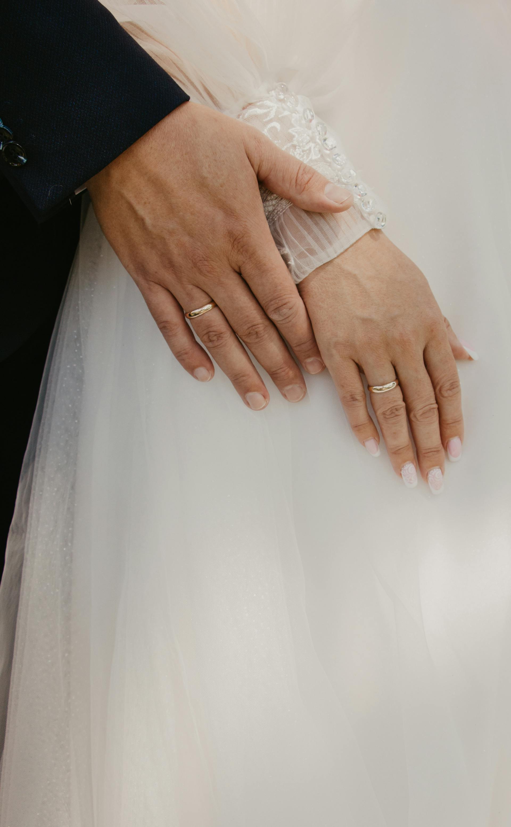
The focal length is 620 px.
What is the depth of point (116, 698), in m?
0.325
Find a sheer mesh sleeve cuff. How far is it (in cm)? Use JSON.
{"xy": [330, 163], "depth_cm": 36.6}
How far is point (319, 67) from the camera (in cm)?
39.3
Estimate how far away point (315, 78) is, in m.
0.394
